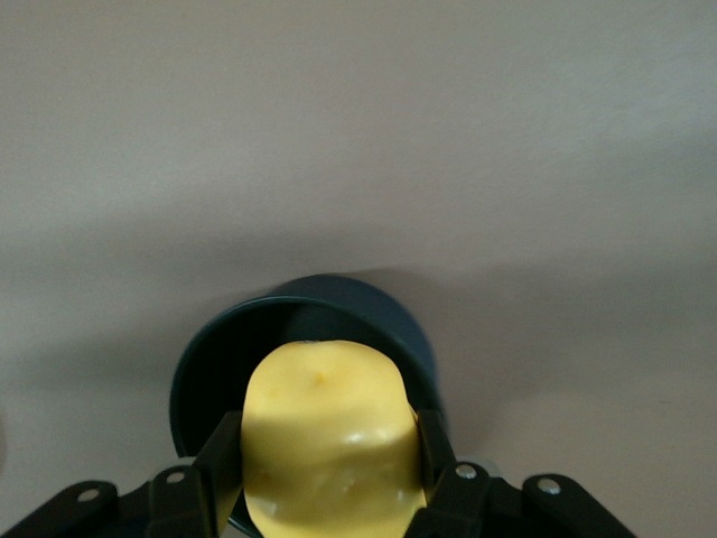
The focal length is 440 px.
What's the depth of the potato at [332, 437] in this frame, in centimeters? 12.8
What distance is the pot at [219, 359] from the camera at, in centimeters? 30.6
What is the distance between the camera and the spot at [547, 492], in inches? 4.0
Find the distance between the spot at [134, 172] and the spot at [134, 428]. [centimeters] 22.1
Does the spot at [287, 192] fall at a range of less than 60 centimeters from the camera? Yes.
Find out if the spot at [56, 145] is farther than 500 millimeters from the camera No.
